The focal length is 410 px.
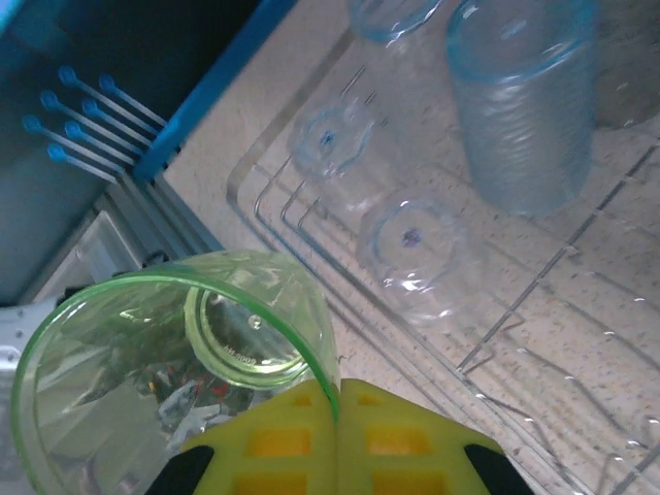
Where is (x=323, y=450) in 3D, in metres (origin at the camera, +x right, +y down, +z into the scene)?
(-0.001, 0.031, 0.062)

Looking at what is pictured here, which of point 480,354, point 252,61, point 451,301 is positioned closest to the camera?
point 451,301

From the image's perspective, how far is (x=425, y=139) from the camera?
38.0 centimetres

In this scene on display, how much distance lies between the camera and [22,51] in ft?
1.42

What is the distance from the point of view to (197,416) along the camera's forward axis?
12.9 cm

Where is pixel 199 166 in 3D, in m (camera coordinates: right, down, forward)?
(-0.168, -0.109, 0.514)

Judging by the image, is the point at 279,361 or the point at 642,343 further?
the point at 642,343

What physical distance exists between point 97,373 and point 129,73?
51.9 cm

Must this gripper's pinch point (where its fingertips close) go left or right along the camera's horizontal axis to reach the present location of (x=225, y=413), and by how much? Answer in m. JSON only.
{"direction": "left", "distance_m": 0.037}

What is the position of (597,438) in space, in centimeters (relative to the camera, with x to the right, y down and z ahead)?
(17.4, 12.3, 26.1)

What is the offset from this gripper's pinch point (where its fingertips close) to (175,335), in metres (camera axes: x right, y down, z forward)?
(-0.052, -0.007, 0.038)

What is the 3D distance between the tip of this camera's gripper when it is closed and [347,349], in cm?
26.8

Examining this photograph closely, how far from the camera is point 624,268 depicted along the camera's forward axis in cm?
28.1

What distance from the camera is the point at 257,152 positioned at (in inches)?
18.71

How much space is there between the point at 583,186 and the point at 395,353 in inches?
7.75

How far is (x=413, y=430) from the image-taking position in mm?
70

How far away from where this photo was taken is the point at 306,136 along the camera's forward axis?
0.980ft

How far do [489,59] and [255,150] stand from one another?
330 millimetres

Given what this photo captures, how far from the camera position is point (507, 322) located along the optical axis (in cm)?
30.5

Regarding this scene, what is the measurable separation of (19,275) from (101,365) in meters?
0.61

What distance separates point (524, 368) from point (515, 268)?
75 mm

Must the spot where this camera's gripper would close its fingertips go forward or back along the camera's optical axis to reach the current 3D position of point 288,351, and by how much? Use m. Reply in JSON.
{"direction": "forward", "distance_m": 0.045}

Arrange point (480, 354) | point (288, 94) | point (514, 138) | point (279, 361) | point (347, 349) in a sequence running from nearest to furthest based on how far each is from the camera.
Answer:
point (279, 361), point (514, 138), point (480, 354), point (347, 349), point (288, 94)

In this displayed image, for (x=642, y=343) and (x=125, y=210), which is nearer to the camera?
(x=642, y=343)

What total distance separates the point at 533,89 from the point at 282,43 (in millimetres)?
405

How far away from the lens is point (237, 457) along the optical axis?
0.06 m
